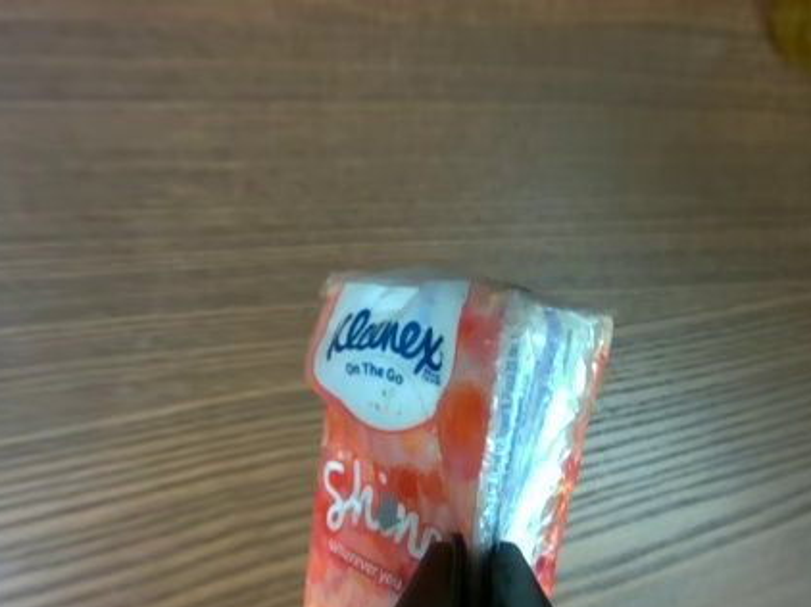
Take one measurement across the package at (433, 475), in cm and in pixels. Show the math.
Actual size ≈ 4.6 cm
Opposite edges: (323, 449), (566, 507)
Size in the image = sqrt((566 - 323)^2 + (507 - 449)^2) = 250 px
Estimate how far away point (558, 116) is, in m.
0.23
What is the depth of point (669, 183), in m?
0.26
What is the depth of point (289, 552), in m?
0.24
